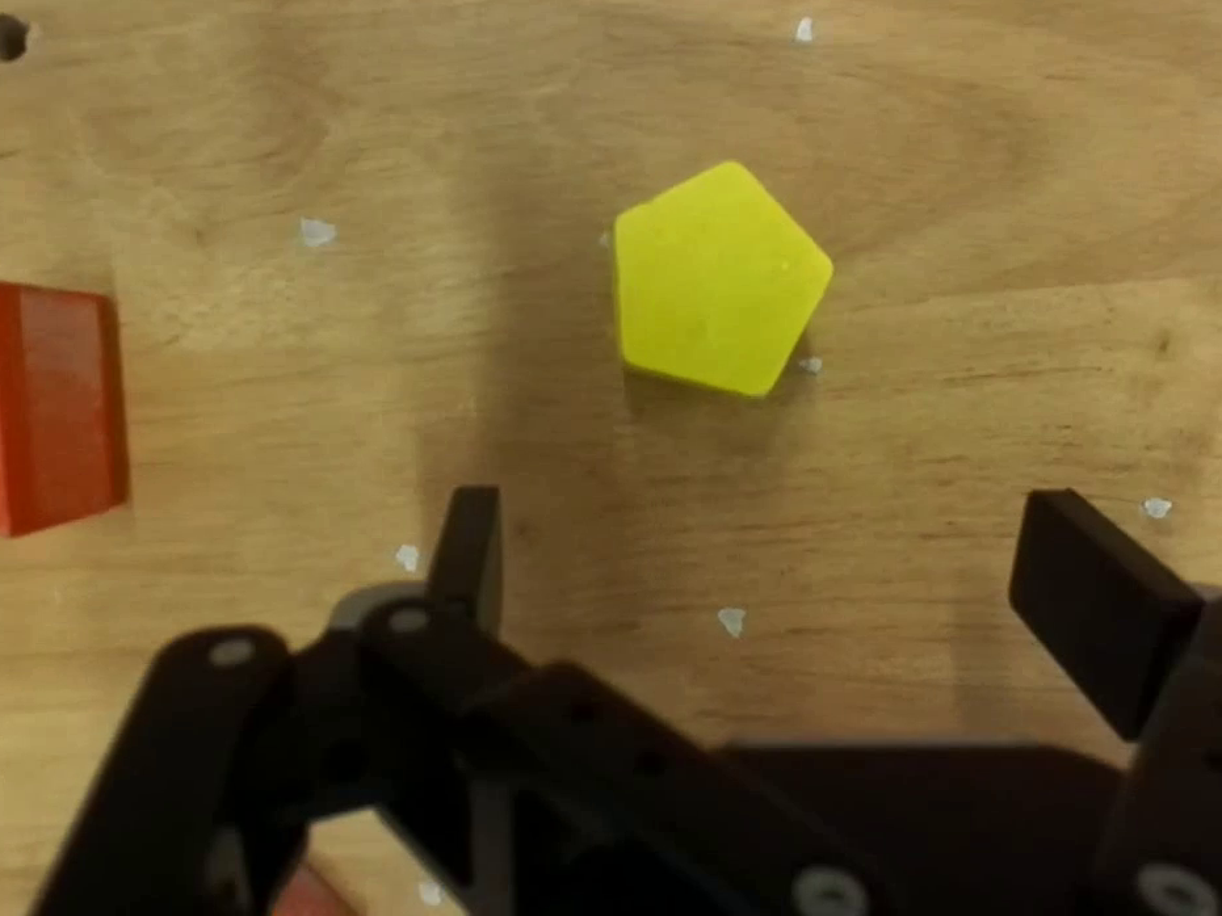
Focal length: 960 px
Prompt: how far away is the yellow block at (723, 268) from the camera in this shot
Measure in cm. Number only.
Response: 17.9

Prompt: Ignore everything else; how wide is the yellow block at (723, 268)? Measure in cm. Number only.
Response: 4.0

